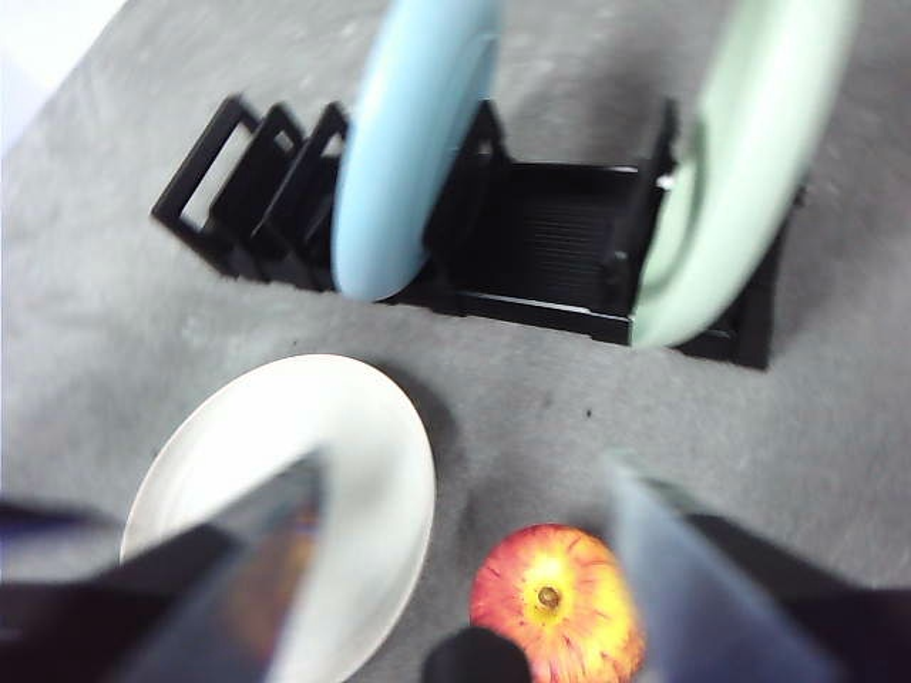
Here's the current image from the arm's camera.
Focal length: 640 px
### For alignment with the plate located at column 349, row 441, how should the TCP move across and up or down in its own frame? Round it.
Left: 7 centimeters, then down: 13 centimeters

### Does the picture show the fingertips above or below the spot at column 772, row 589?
Above

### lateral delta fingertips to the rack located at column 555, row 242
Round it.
Right: 6 centimeters

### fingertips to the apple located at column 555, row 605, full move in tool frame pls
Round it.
Right: 4 centimeters, then down: 12 centimeters, then forward: 9 centimeters

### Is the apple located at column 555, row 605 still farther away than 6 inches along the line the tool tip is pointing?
No

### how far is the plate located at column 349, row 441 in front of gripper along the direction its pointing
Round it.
23 centimeters

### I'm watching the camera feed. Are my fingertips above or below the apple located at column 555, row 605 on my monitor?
Above

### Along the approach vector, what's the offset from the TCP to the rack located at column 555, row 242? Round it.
29 centimeters

